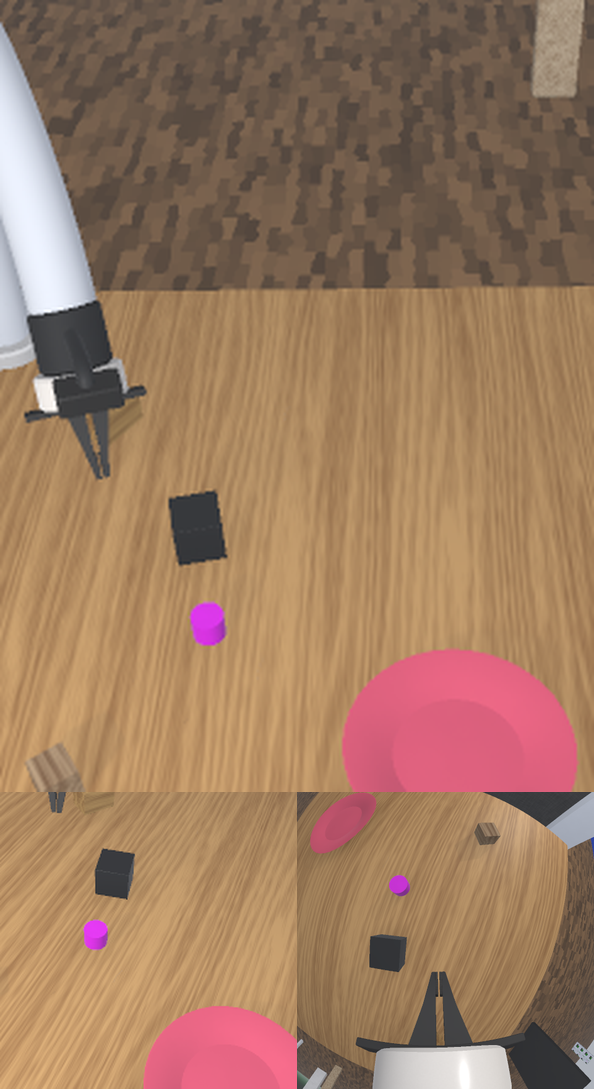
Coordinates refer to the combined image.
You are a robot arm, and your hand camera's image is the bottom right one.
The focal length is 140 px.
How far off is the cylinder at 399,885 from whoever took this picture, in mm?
197 mm.
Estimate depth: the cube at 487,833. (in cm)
19.0 cm.
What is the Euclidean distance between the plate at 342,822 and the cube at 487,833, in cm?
31.5 cm.
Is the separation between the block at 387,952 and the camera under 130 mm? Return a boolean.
False
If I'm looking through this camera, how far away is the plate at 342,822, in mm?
183 mm.
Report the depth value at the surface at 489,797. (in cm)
20.8 cm.
